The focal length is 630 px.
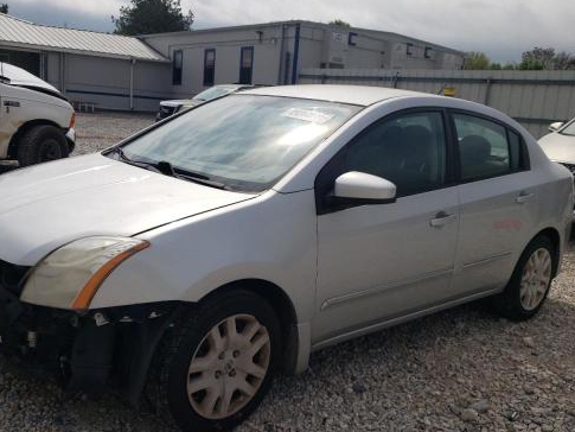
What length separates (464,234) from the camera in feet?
13.3

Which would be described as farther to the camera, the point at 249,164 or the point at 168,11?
the point at 168,11

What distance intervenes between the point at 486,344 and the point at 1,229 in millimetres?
3244

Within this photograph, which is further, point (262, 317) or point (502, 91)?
point (502, 91)

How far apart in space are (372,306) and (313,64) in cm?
2314

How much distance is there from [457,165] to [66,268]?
2585 mm

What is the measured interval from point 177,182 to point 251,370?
1.02m

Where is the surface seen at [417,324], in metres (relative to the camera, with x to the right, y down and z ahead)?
(0.95, 0.80, 4.64)

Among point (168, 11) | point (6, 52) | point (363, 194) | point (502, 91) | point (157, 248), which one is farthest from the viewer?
point (168, 11)

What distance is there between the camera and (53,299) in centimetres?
246

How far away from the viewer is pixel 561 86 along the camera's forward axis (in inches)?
611

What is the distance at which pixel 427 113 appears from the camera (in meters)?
4.01

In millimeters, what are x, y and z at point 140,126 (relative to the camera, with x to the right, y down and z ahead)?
(-5199, -3163, 22153)

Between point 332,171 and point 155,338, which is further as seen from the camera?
point 332,171

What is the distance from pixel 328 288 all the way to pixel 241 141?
3.24 feet

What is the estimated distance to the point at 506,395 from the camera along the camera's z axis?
12.1 feet

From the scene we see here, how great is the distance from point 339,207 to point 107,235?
3.90 feet

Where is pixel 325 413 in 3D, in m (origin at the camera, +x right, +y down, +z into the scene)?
(0.20, 1.02, 3.24)

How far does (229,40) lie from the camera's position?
1128 inches

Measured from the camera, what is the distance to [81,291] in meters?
2.43

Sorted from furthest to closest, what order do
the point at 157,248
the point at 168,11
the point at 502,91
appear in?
the point at 168,11
the point at 502,91
the point at 157,248

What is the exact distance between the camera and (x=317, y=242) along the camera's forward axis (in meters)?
3.13

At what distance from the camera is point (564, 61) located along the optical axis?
1809 inches
